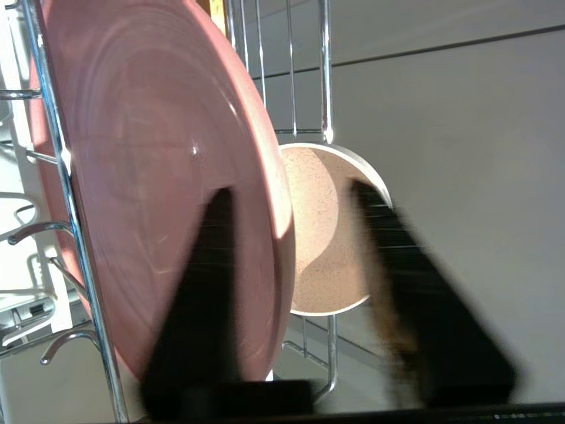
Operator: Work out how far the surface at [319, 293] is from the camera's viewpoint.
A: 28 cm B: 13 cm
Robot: A
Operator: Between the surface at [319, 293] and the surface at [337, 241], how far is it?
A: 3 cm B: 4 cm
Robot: B
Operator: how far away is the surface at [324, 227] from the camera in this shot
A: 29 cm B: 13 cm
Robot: A
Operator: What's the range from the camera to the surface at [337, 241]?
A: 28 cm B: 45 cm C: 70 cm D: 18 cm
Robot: A
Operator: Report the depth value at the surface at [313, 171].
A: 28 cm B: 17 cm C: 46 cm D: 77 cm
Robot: A
